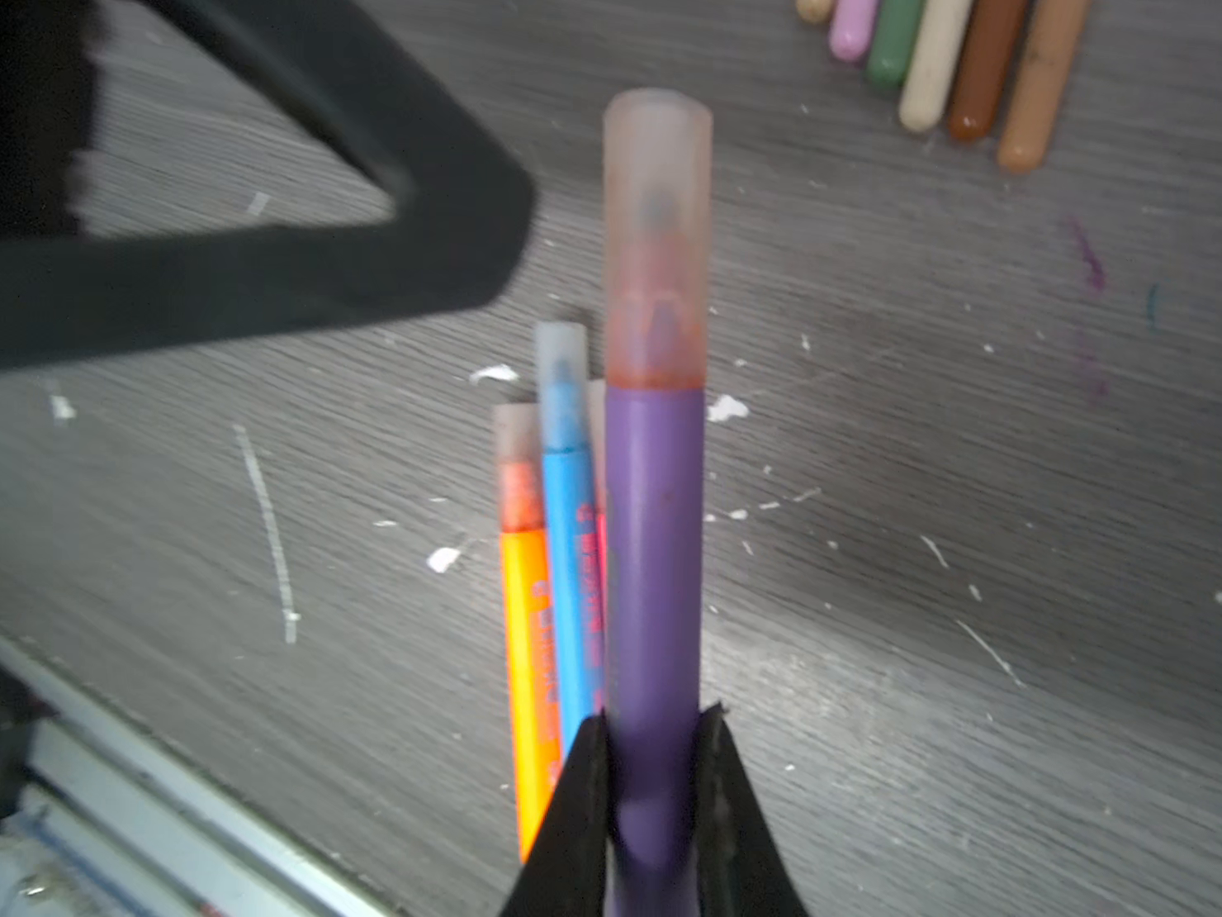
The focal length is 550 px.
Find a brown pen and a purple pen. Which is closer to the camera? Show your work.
Brown pen: at (1058, 20), depth ≈ 12.6 cm
Purple pen: at (656, 123), depth ≈ 7.2 cm
Depths: 7.2 < 12.6
Closer: purple pen
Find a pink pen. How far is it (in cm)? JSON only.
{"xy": [854, 30], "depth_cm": 13.9}
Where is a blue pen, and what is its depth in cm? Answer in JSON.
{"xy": [557, 336], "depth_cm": 16.0}
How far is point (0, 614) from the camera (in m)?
0.249
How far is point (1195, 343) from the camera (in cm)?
13.0
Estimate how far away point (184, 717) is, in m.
0.220
